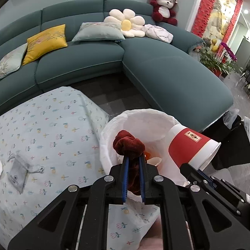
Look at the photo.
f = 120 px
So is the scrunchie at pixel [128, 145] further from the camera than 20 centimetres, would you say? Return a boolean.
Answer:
false
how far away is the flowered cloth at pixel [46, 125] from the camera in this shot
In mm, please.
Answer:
Roughly 308 millimetres from the viewpoint.
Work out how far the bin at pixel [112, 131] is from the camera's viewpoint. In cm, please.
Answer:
Roughly 28.8 centimetres.
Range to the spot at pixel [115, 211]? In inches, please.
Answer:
Approximately 8.1 inches.
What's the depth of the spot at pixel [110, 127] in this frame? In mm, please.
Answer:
About 283 millimetres.
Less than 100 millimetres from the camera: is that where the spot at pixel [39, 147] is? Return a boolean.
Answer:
false
